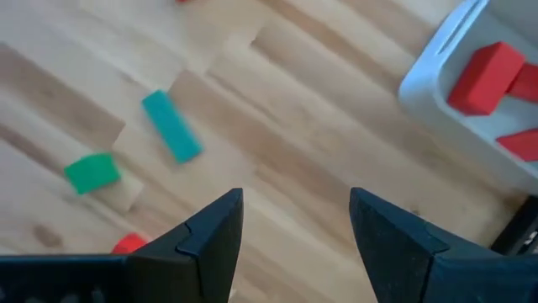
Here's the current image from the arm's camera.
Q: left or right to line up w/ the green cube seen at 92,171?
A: left
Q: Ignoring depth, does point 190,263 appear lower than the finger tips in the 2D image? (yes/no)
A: yes
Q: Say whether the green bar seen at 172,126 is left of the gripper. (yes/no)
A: yes
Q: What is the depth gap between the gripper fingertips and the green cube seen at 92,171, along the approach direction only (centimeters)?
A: roughly 13.9 cm
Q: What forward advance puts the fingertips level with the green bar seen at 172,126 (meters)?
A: roughly 0.167 m
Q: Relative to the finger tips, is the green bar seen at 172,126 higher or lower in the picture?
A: higher
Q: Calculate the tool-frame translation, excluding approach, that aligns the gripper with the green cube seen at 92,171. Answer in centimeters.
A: left by 18.4 cm, down by 5.2 cm
